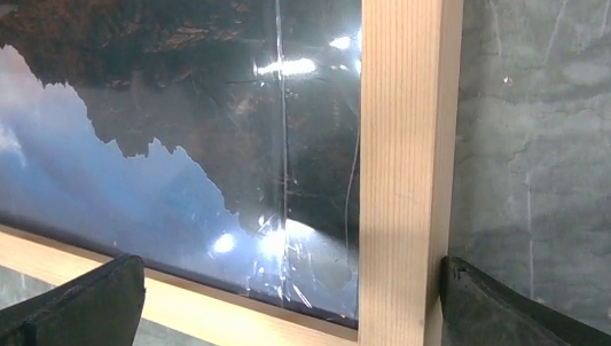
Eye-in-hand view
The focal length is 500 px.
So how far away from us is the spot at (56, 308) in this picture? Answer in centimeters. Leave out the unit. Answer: 9.6
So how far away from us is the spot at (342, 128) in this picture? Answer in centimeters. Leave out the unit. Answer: 15.5
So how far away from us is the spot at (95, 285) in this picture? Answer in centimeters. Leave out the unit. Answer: 11.4
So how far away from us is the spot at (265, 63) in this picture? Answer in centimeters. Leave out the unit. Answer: 16.6
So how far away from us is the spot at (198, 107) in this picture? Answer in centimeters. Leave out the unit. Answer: 18.5
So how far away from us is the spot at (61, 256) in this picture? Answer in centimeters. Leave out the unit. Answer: 23.8
